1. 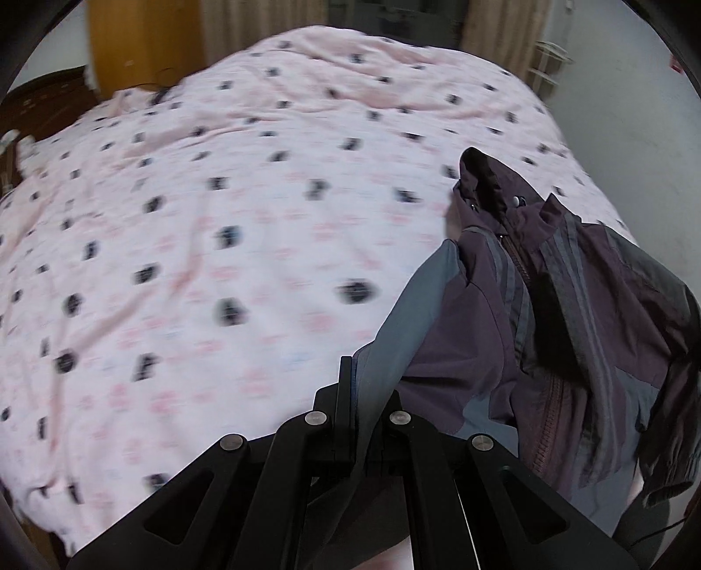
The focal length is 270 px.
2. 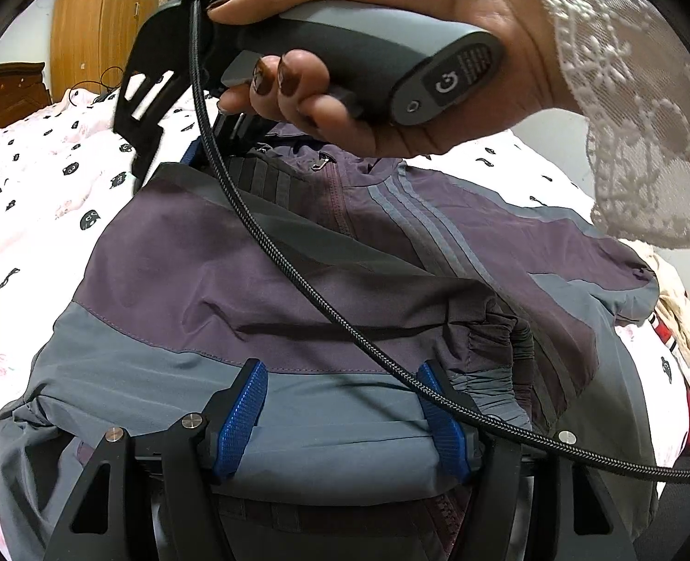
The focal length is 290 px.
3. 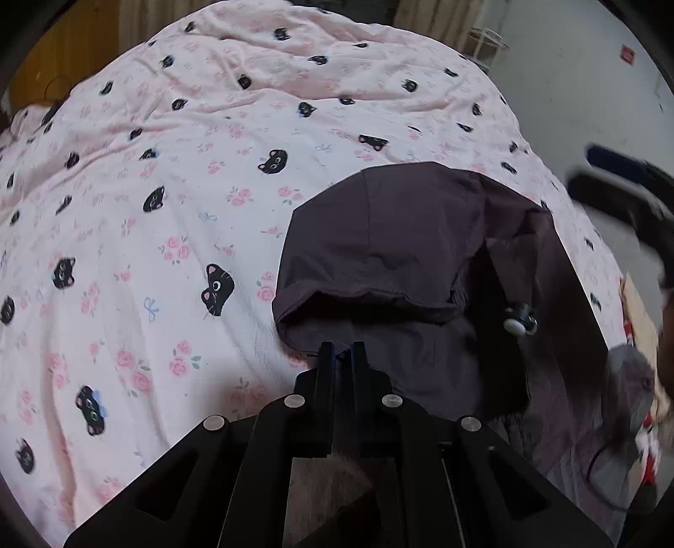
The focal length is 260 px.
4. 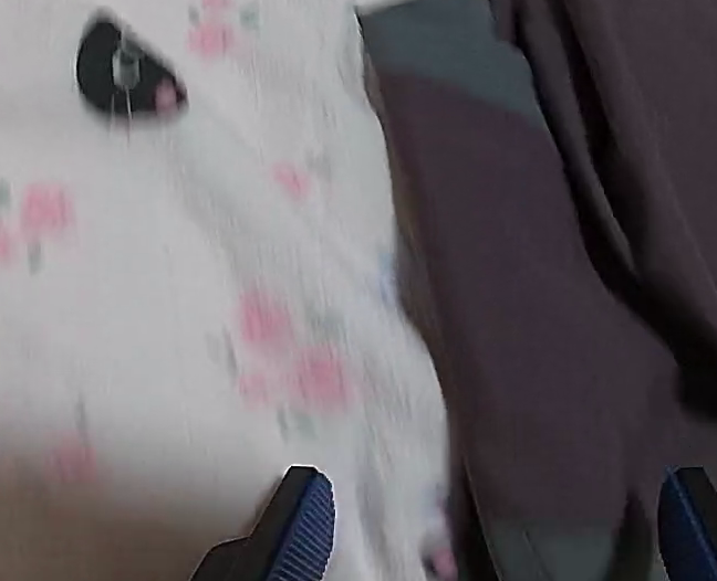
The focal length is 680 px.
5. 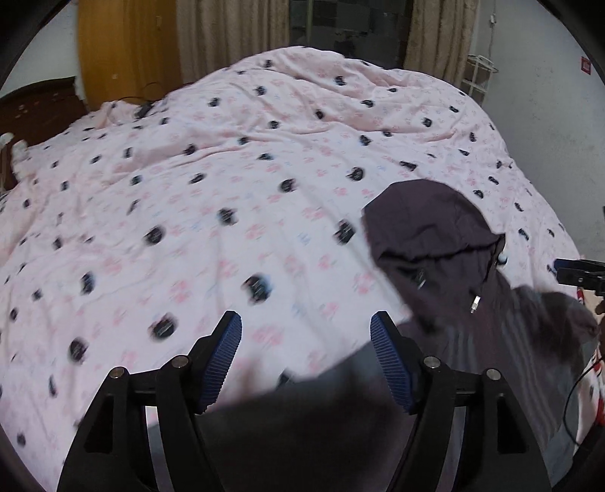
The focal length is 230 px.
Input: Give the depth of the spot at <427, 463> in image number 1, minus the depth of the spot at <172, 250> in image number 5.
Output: -21.9 centimetres.
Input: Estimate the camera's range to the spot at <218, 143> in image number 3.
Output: ~24.5 centimetres.
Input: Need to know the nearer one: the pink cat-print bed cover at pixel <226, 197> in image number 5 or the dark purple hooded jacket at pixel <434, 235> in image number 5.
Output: The dark purple hooded jacket.
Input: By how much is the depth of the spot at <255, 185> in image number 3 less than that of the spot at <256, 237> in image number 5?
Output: 8.1 centimetres.
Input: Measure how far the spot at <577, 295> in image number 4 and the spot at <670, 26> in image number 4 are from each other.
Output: ~8.8 centimetres.
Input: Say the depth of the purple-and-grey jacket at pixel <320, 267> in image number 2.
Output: ~14.2 centimetres.
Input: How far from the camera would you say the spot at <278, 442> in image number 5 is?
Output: ~13.6 centimetres.
